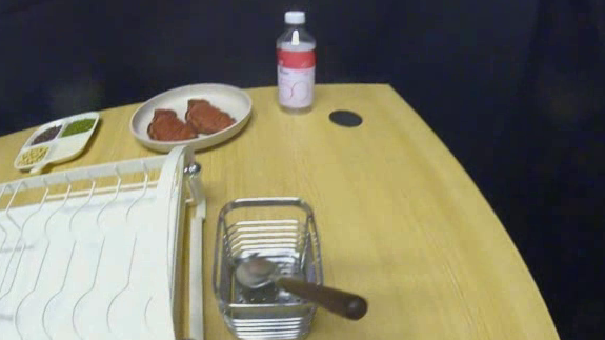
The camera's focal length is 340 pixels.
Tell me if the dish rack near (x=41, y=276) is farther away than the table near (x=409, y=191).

No

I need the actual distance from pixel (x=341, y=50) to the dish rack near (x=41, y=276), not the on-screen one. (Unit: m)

Approx. 0.646 metres

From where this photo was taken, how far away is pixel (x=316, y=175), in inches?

Approx. 16.1 inches

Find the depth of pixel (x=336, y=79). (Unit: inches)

Approx. 27.0 inches

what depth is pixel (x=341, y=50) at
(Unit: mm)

Approx. 642 millimetres

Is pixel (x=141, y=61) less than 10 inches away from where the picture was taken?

No

